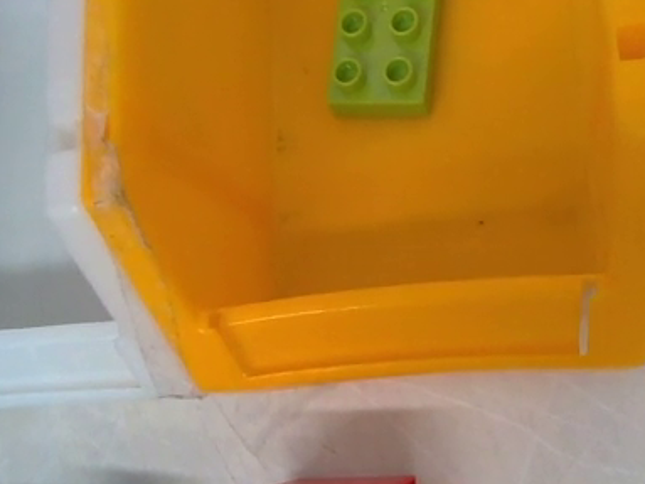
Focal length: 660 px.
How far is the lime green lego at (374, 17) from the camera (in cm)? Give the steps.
True span ~ 3.0 cm
Opposite edges: (339, 15), (435, 23)
Span in pixels = sqrt((435 - 339)**2 + (23 - 15)**2) = 96 px
Distance = focal length * true span / span in pixels = 660 * 3.0 / 96 = 20.6 cm
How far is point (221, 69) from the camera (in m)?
0.19
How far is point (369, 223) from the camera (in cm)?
20.8
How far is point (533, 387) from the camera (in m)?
0.19
